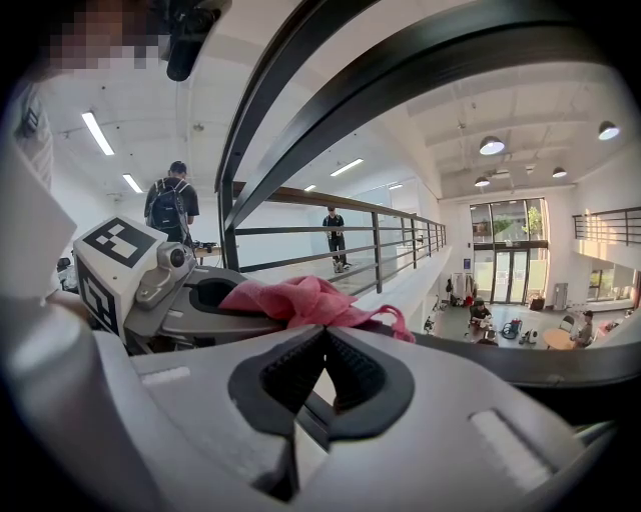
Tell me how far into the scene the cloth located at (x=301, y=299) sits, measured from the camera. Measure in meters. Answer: around 0.117 meters
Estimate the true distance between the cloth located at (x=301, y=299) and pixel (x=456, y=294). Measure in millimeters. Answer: around 7415 millimeters
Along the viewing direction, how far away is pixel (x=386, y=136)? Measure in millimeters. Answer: around 1763 millimeters
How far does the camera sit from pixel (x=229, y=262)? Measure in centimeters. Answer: around 46.5 centimeters
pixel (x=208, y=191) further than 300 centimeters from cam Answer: yes
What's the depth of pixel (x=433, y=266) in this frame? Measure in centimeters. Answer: around 256.3 centimeters
